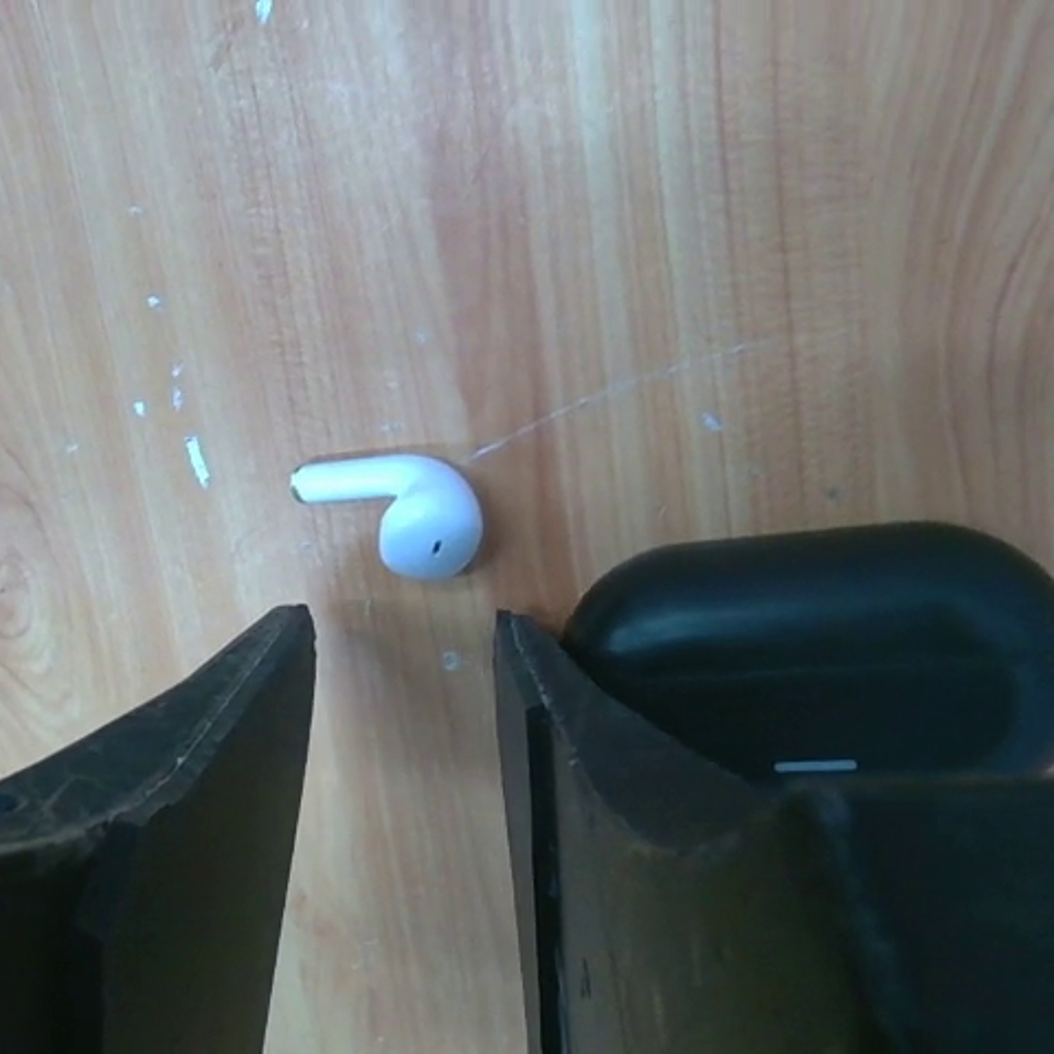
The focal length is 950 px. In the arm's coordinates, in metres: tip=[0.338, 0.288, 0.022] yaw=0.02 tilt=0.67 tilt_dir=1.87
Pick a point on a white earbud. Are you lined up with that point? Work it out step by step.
White earbud: pixel (433, 517)
Going straight down, the gripper lands at: (414, 619)
Gap right in the picture ≈ 0.005 m
Gap up in the picture ≈ 0.020 m
Picture right, in the arm's axes = (cos(yaw), sin(yaw)) = (cos(0.02), sin(0.02)) = (1.000, 0.020)
Picture up, in the arm's axes = (-sin(yaw), cos(yaw)) = (-0.020, 1.000)
Move = gap right × picture right + gap up × picture up = 0.005 × (1.000, 0.020) + 0.020 × (-0.020, 1.000) = (0.005, 0.020) m
Goal = tip + move = (0.338, 0.288) + (0.005, 0.020) = (0.343, 0.308) m
Length of the move = √(0.005² + 0.020²) = 0.021 m
Lined up (within 0.02 m)? 0.021 ≥ 0.02, so no
